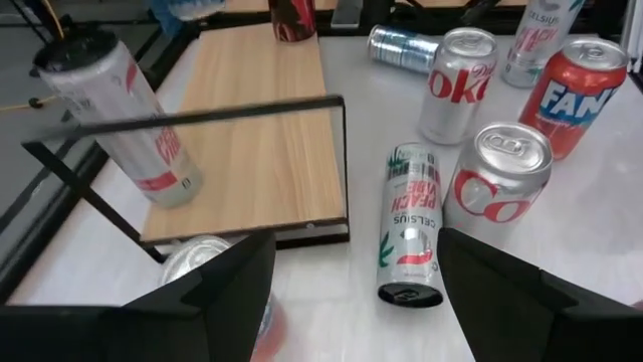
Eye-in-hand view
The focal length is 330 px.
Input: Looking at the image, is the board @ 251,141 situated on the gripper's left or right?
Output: Left
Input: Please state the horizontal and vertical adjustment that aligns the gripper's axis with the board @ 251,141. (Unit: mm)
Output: Left by 94 mm; down by 25 mm
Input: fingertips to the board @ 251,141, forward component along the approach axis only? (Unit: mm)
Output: 271 mm
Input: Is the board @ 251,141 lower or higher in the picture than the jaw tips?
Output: Higher
